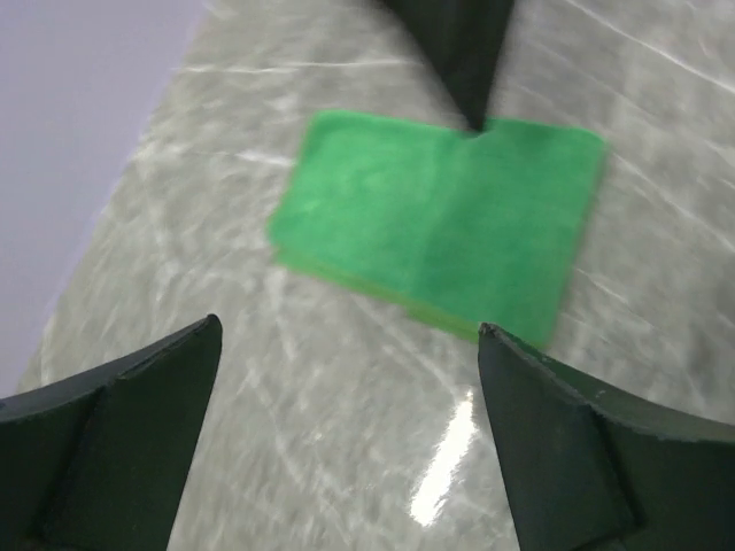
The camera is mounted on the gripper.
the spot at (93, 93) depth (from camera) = 19.6 inches.
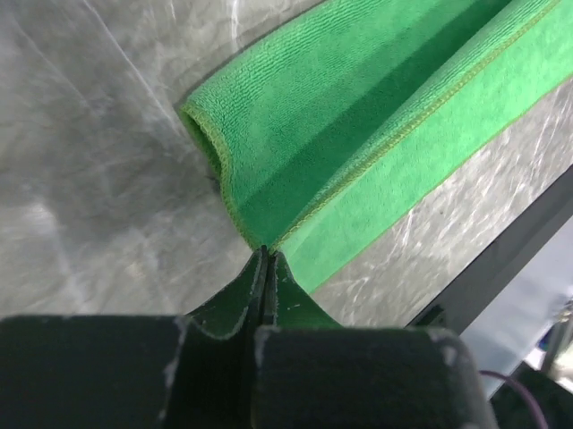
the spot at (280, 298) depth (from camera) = 3.6 inches.
